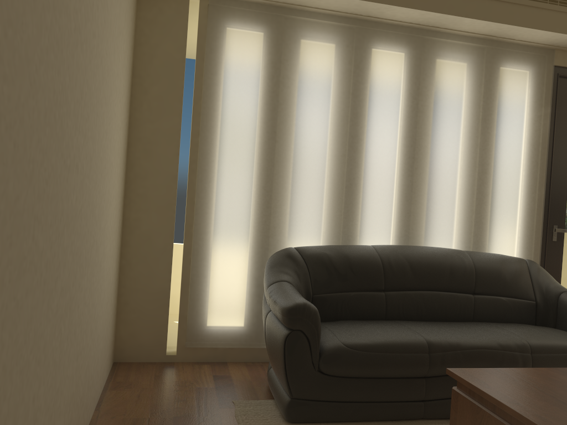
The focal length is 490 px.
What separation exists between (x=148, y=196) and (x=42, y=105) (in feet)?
7.09

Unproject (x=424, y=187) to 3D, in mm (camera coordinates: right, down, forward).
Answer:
(1096, -196, 3820)

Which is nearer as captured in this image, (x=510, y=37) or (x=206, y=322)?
(x=206, y=322)

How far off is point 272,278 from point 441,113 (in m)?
1.90

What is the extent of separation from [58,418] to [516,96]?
152 inches

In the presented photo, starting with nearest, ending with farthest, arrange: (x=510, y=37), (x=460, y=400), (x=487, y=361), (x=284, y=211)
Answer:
1. (x=460, y=400)
2. (x=487, y=361)
3. (x=284, y=211)
4. (x=510, y=37)

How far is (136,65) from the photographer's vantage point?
3.36m

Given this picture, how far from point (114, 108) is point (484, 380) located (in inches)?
86.9

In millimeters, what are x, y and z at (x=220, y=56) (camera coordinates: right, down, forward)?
(-444, -1100, 3467)

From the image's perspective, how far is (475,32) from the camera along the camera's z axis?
3.81 metres

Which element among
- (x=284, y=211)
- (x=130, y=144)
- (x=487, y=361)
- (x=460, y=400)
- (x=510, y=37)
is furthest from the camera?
(x=510, y=37)

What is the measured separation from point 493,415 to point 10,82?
1907 mm

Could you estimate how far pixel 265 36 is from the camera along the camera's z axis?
3530mm

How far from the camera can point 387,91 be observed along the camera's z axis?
3.74 m

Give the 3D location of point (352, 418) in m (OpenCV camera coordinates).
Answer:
(0.37, 1.10, 2.64)

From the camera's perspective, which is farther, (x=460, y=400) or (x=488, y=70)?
(x=488, y=70)

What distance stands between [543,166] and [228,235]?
264 cm

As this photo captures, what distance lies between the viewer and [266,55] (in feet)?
11.6

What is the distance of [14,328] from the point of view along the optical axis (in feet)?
3.79

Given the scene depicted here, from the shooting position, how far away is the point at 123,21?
2739 millimetres

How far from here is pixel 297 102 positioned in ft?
11.8

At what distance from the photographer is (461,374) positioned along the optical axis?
6.80ft

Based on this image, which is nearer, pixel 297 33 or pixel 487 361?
pixel 487 361
